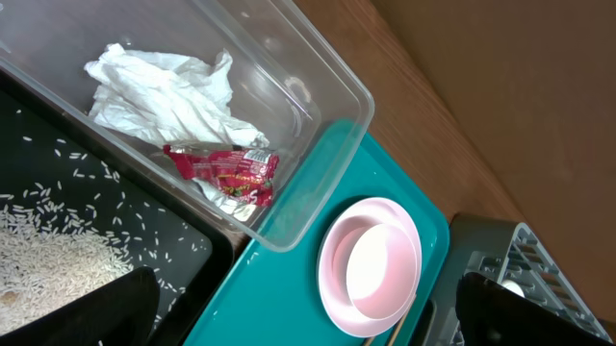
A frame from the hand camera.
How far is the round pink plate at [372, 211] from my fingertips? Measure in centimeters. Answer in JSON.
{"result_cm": 35.2}

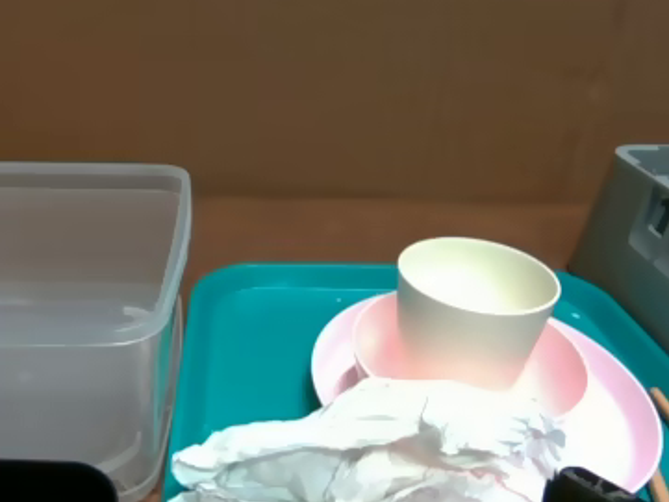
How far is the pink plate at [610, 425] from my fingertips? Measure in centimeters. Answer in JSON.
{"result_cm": 30.1}

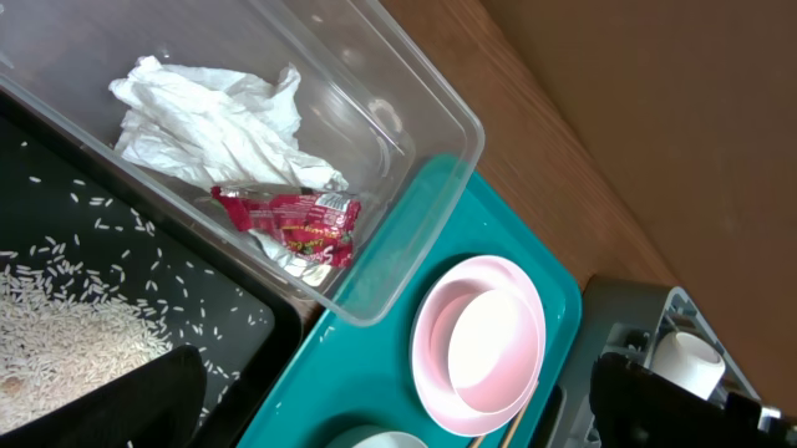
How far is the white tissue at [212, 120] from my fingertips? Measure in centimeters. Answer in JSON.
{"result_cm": 24.0}

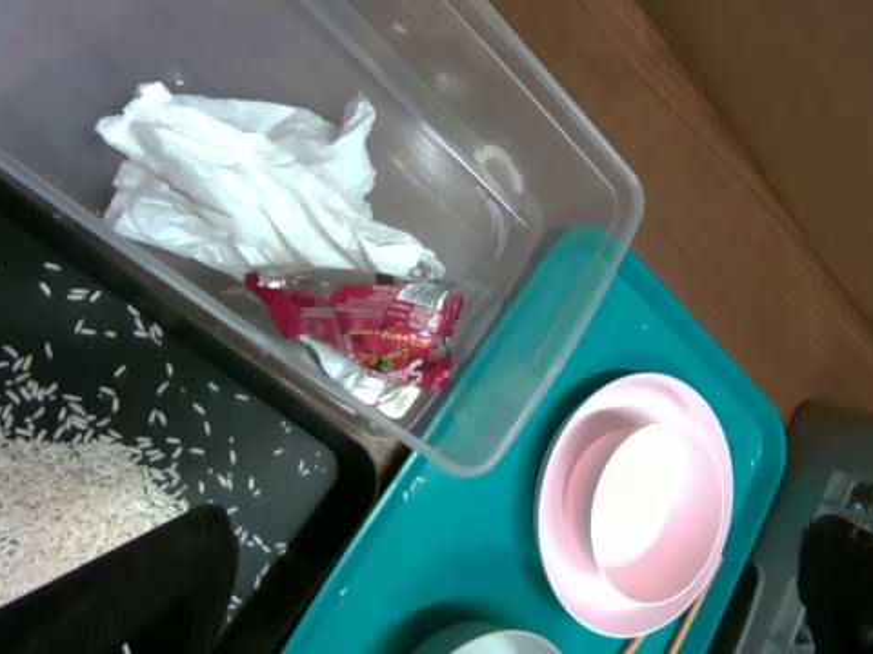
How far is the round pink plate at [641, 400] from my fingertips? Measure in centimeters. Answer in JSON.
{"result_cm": 35.2}

